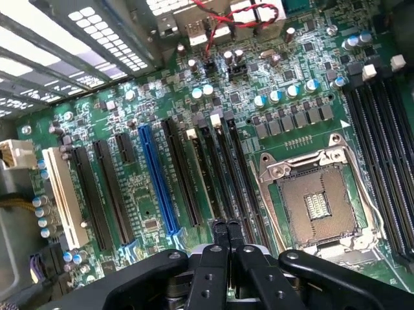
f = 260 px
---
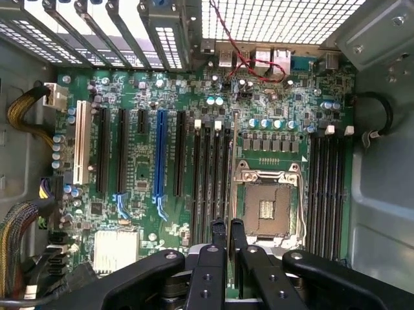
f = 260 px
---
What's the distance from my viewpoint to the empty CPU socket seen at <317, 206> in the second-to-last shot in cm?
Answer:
20.0 centimetres
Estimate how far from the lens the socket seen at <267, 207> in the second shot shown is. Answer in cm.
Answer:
27.3 centimetres
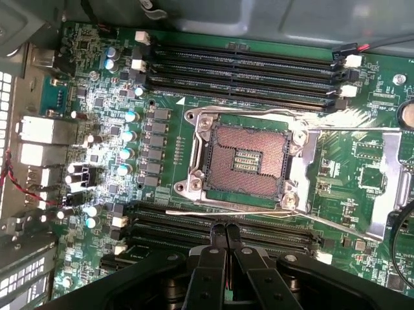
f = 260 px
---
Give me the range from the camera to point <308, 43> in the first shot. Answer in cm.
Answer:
20.1 centimetres
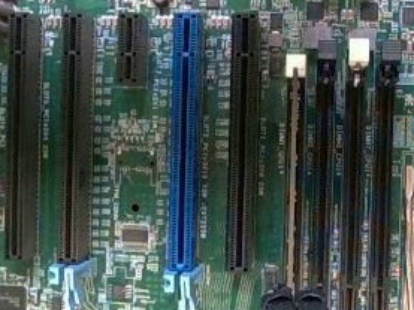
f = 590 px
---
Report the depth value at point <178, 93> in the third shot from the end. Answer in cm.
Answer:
27.4 centimetres
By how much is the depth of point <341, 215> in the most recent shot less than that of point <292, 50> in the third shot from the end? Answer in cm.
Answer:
4.4 centimetres
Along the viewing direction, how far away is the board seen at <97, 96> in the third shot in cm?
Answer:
20.4 centimetres
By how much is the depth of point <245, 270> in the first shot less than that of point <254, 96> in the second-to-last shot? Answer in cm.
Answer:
9.2 centimetres
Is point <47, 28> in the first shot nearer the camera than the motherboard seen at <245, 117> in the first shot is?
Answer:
yes
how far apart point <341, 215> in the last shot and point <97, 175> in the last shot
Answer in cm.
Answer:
9.0 centimetres
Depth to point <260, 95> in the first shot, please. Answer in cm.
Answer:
20.4 centimetres
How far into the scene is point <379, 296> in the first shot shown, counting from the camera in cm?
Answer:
7.4 centimetres
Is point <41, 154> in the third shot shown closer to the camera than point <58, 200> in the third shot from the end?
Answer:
yes
